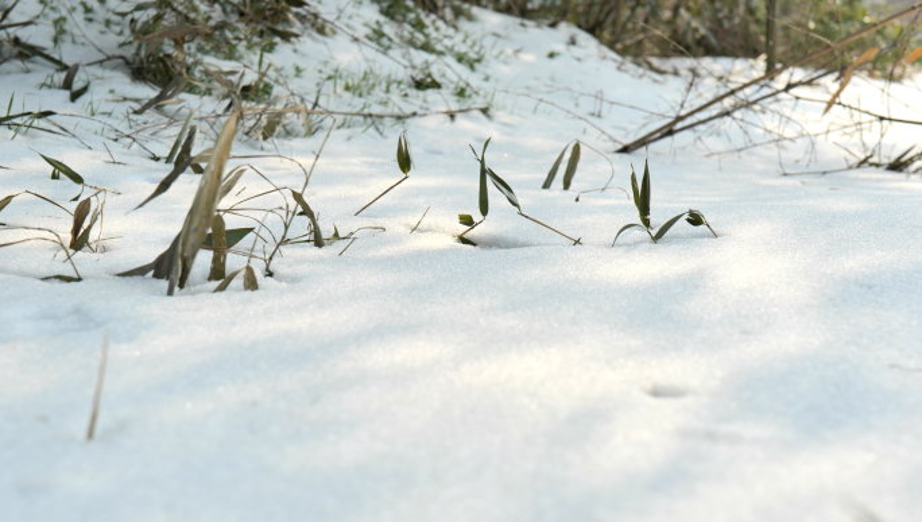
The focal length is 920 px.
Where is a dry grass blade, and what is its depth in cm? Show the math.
Pixel: (202, 205)
Edges: (171, 294), (235, 112)
Apparent size = sqrt((235 - 171)^2 + (294 - 112)^2) = 193 px
Real size ≈ 16.8 cm
Depth = focal length * real size / apparent size = 920 * 16.8 / 193 = 80.1 cm
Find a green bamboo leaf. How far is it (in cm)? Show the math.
Pixel: (484, 181)
Edges: (483, 216), (487, 138)
Apparent size = sqrt((487 - 483)^2 + (216 - 138)^2) = 78 px
Real size ≈ 9.5 cm
Depth = focal length * real size / apparent size = 920 * 9.5 / 78 = 112.1 cm
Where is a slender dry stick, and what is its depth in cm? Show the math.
Pixel: (566, 111)
Edges: (498, 89), (623, 143)
Apparent size = sqrt((623 - 498)^2 + (143 - 89)^2) = 136 px
Real size ≈ 24.6 cm
Depth = focal length * real size / apparent size = 920 * 24.6 / 136 = 166.4 cm
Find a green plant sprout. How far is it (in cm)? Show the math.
Pixel: (485, 200)
Edges: (471, 150), (576, 244)
Apparent size = sqrt((576 - 471)^2 + (244 - 150)^2) = 141 px
Real size ≈ 17.3 cm
Depth = focal length * real size / apparent size = 920 * 17.3 / 141 = 112.9 cm
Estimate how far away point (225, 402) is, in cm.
72.8
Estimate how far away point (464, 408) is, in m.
0.724
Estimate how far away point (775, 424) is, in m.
0.707
